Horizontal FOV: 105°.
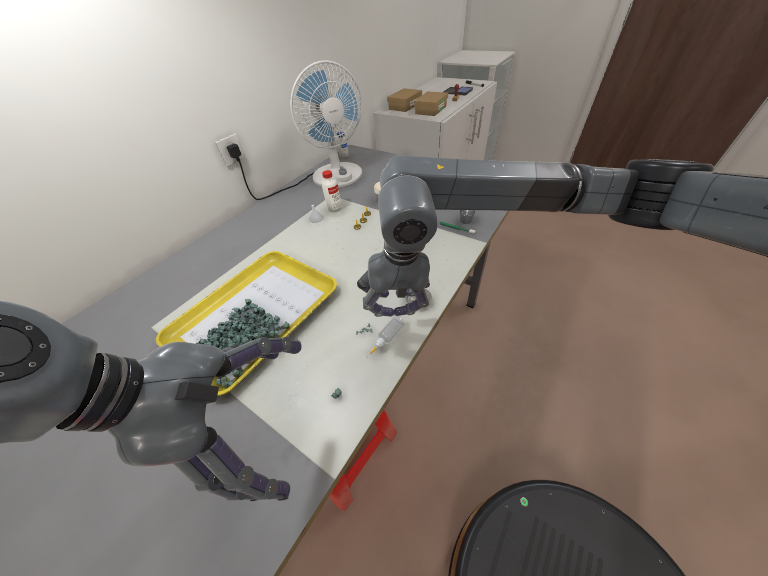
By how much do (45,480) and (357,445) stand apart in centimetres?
56.8

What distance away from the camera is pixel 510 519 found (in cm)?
81.7

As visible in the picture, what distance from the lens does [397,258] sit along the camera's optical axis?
1.529 feet

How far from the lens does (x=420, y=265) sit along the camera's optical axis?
50.8cm

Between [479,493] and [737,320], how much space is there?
5.216ft

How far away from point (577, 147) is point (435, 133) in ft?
4.547

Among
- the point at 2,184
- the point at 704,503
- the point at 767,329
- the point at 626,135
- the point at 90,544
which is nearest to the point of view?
the point at 90,544

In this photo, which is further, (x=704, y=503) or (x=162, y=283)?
(x=704, y=503)

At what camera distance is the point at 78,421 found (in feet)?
0.714

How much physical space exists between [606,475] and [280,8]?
6.633 feet

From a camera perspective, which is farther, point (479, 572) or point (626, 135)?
point (626, 135)

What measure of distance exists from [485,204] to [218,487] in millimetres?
521

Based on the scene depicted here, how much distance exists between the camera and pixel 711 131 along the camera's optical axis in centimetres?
175.8

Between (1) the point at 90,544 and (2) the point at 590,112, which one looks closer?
(1) the point at 90,544

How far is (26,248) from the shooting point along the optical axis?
71.7cm

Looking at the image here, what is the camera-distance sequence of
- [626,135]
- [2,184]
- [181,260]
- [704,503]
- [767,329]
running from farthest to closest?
[626,135] > [767,329] > [704,503] > [181,260] > [2,184]

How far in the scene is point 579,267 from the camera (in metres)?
1.799

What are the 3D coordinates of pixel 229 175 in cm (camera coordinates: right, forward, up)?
(-56.0, 106.8, 40.8)

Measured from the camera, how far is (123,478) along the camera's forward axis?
52.6cm

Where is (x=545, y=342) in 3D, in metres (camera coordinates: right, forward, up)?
(0.807, 1.470, -0.272)

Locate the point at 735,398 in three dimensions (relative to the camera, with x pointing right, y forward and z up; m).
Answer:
(1.467, 1.229, -0.461)

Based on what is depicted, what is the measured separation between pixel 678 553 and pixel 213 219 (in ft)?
6.252

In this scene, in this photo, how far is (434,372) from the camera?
1.405 m
